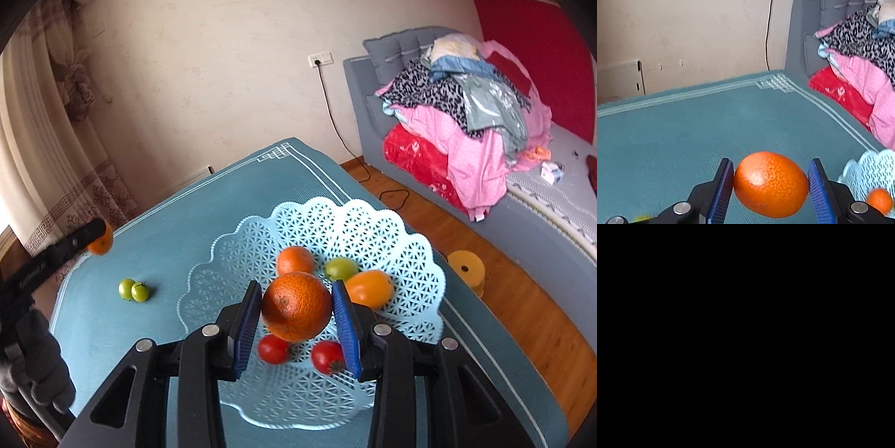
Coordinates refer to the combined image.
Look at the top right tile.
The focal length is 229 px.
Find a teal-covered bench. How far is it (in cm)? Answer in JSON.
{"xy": [623, 147], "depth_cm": 30.1}
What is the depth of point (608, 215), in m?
0.202
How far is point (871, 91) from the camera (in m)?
1.275
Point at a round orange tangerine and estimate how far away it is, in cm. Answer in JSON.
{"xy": [770, 184], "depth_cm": 11.0}
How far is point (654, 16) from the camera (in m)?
1.138
